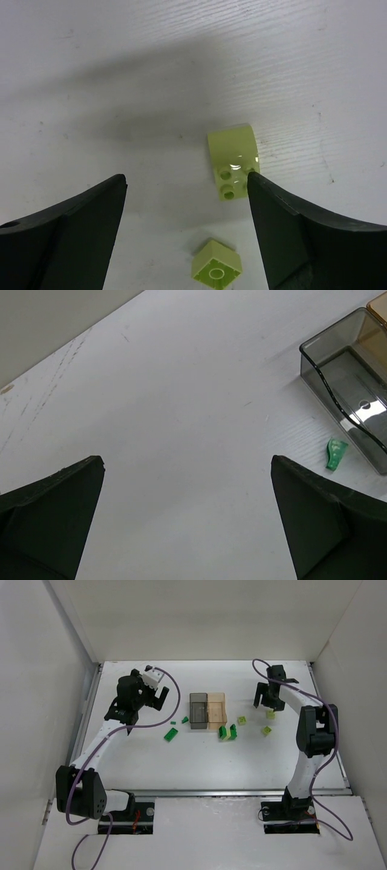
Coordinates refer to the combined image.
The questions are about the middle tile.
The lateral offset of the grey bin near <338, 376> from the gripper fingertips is 18 centimeters to the right.
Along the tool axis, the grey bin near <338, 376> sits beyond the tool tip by 19 centimeters.
